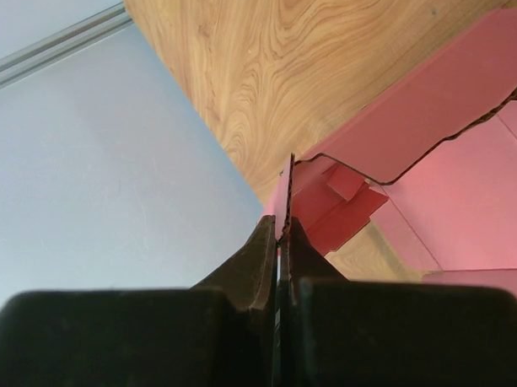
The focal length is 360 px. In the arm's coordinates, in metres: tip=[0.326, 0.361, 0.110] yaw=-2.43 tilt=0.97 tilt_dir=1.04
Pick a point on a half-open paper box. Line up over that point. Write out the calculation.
Half-open paper box: at (448, 165)
Where the gripper would land: (428, 113)
Offset right in the picture ≈ 0.023 m
Offset up in the picture ≈ -0.017 m
Picture right, in the arm's axes = (cos(yaw), sin(yaw)) = (cos(-2.43), sin(-2.43)) = (-0.757, -0.653)
Picture up, in the arm's axes = (-sin(yaw), cos(yaw)) = (0.653, -0.757)
Move = offset right · picture right + offset up · picture up = 0.023 · (-0.757, -0.653) + (-0.017) · (0.653, -0.757) = (-0.029, -0.002) m
Goal = tip + move = (0.326, 0.361) + (-0.029, -0.002) = (0.297, 0.359) m
Distance to move = √((-0.029)² + (-0.002)²) = 0.029 m
Lined up before moving (within 0.02 m)? 0.029 ≥ 0.02, so no
